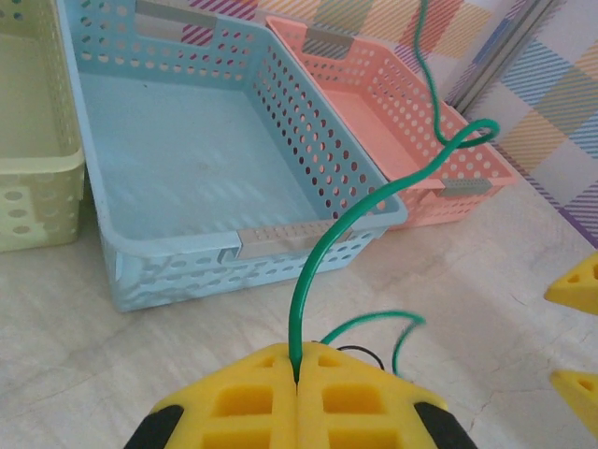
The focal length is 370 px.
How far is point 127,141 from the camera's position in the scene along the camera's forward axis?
1.071 feet

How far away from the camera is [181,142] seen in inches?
13.93

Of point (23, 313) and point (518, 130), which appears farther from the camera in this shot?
point (518, 130)

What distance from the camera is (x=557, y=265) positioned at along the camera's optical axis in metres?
0.48

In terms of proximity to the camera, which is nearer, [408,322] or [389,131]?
[408,322]

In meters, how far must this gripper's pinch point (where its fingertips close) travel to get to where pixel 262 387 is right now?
0.02

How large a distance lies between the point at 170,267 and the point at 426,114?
1.374 ft

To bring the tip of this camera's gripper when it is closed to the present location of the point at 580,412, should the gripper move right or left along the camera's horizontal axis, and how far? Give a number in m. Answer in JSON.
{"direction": "right", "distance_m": 0.139}

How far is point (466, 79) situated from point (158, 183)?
700 mm

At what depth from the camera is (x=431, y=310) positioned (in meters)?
0.34

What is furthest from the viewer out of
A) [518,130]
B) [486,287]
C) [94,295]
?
[518,130]

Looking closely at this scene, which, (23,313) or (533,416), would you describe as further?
(533,416)

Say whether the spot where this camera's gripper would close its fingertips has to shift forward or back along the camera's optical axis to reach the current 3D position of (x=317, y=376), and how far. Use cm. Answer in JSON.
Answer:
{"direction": "back", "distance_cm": 2.0}

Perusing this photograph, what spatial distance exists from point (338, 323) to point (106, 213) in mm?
189

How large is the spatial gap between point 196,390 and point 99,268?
20.9 centimetres

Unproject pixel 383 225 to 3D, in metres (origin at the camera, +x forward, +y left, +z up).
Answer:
(0.256, -0.063, 0.000)

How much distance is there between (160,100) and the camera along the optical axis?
0.38 meters

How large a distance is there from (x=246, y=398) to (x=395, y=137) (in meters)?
0.51

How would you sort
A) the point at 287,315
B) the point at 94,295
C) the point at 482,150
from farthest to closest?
the point at 482,150 → the point at 287,315 → the point at 94,295

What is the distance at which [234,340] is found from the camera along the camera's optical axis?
9.78 inches

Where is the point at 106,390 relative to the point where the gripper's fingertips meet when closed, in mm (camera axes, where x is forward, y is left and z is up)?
(109, 105, -56)

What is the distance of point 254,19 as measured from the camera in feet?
1.56

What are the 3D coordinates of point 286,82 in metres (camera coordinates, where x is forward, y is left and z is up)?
(0.390, 0.008, 0.152)

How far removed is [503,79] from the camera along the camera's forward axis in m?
0.73

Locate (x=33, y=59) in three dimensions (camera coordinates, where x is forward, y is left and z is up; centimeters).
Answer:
(35.0, 25.1, 16.0)

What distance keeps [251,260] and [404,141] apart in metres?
0.37

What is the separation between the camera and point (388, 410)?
0.204 ft
